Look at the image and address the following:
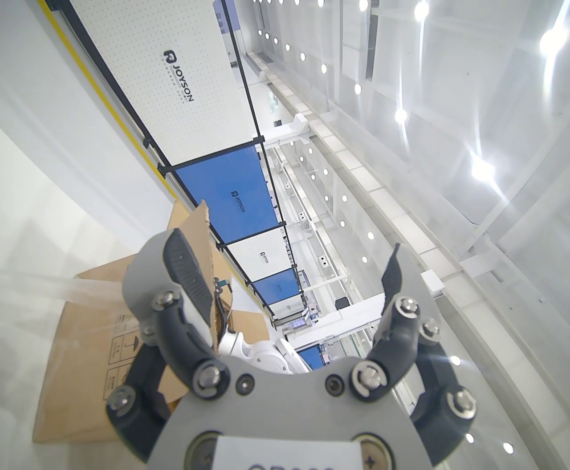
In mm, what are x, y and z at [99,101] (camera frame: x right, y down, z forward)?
(-1512, -1058, 1565)

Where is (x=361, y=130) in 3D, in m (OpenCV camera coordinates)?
(2.888, -4.288, 8.568)

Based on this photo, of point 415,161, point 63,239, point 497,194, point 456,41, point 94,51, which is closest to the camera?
point 63,239

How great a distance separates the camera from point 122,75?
1647 mm

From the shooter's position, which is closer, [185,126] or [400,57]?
[185,126]

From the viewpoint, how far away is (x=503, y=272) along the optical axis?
597.5cm

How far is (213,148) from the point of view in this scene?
7.795ft

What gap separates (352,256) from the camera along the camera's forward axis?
31.854ft

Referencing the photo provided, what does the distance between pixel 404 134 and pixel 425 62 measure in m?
2.170

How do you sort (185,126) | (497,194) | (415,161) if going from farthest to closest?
(415,161), (497,194), (185,126)

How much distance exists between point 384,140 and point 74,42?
8.696 metres

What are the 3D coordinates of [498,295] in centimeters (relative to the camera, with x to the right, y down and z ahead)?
(660.4, 192.5, 632.5)

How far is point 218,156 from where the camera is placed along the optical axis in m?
2.451

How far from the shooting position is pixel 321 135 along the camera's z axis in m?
10.104

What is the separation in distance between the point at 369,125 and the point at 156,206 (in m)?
8.695

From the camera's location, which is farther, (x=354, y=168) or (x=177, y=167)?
(x=354, y=168)

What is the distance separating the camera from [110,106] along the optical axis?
1.699 metres

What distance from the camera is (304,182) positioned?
11.046 metres

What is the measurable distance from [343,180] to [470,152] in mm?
5171

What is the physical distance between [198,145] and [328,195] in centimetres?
887.8

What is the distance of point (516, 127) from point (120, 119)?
21.621 feet

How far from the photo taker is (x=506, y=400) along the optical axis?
18.230 feet

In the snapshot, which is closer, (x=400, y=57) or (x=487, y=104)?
(x=487, y=104)
